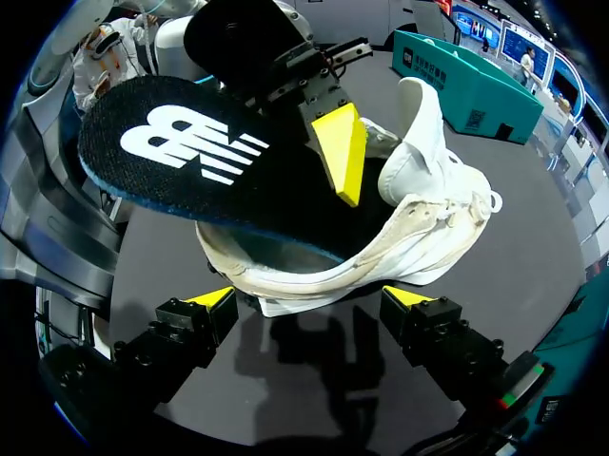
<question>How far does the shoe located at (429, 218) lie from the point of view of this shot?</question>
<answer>Roughly 10.3 cm</answer>
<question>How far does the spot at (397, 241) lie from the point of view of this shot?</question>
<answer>Roughly 10.5 cm</answer>
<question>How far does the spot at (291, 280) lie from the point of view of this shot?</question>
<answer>Roughly 10.8 cm</answer>
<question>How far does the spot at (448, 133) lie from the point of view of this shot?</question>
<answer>Roughly 28.3 cm</answer>
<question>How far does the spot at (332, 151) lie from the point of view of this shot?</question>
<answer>Roughly 8.0 cm</answer>
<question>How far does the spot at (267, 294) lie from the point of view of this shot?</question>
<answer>Roughly 11.5 cm</answer>
